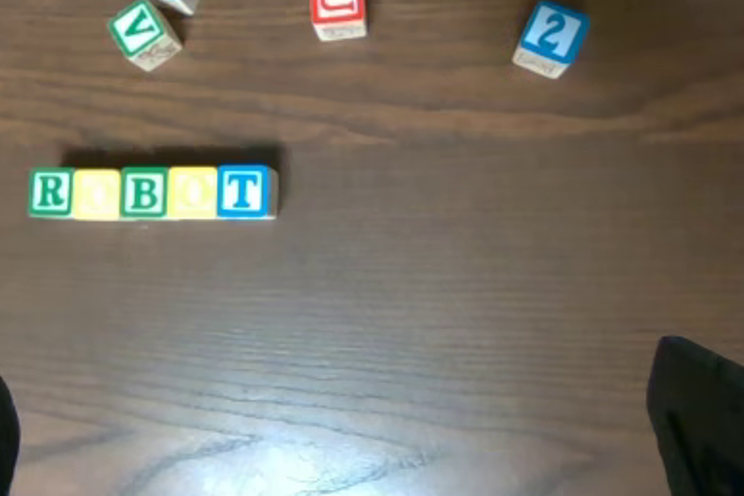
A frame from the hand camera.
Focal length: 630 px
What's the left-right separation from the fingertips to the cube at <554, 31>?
132 mm to the right
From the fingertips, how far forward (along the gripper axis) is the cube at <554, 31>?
About 275 mm
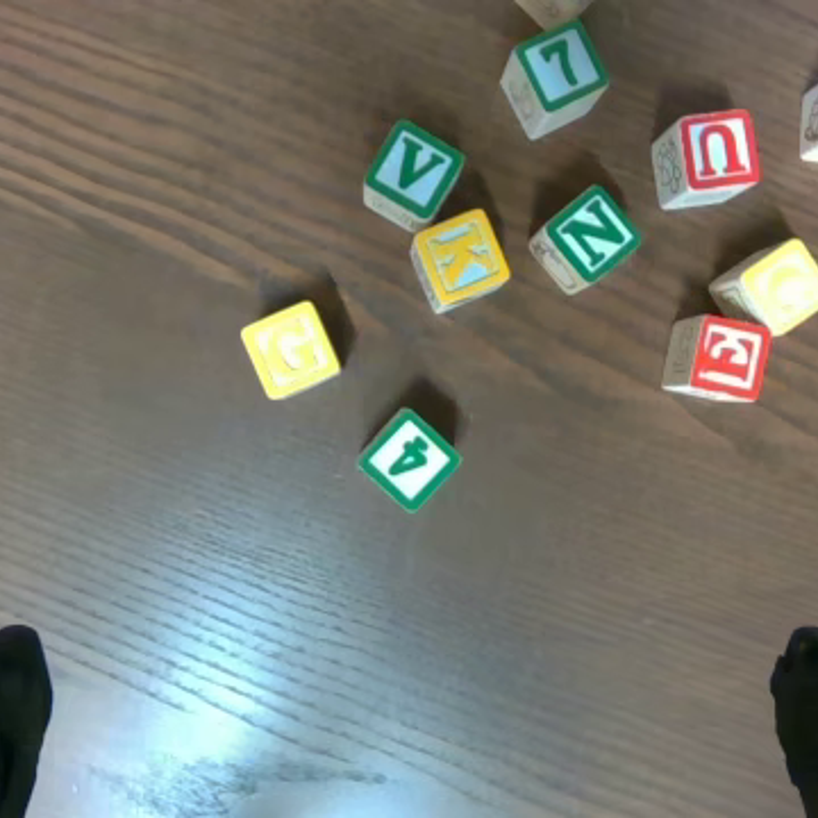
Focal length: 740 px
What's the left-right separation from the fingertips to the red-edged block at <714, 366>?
123 mm to the right
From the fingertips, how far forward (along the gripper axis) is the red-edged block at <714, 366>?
About 200 mm
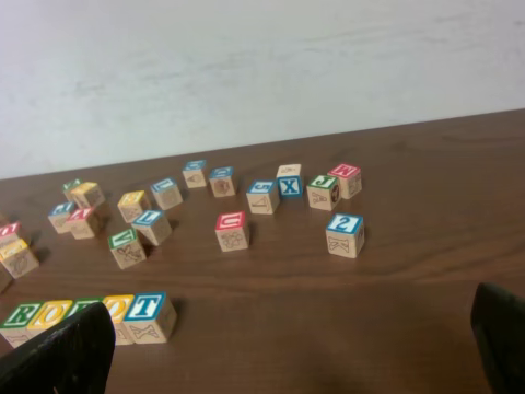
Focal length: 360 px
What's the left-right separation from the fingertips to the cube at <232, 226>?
53 mm to the left
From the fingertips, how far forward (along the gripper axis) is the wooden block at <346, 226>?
About 228 mm
